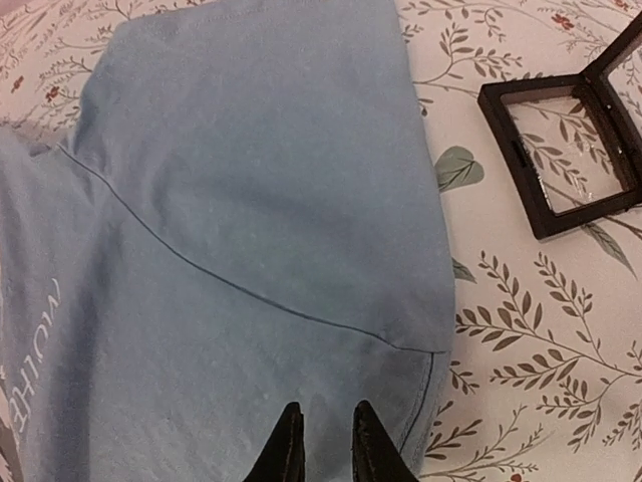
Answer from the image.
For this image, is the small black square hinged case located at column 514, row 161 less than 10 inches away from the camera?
yep
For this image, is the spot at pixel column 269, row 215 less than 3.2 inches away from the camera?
nope
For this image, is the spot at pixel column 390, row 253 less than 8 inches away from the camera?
yep
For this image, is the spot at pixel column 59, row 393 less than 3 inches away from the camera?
nope
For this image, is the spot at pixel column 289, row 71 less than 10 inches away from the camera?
yep
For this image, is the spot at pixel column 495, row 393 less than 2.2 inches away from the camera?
nope
